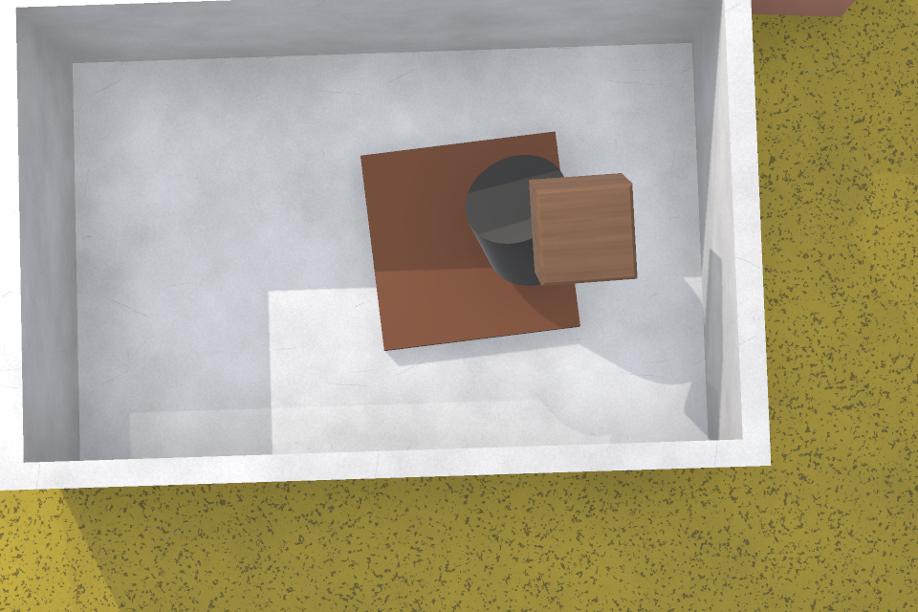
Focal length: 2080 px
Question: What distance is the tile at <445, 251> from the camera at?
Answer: 92.1 cm

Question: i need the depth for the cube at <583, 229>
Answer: 82.9 cm

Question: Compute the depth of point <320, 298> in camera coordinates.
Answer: 92.7 cm

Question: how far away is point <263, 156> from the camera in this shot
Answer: 93.2 cm

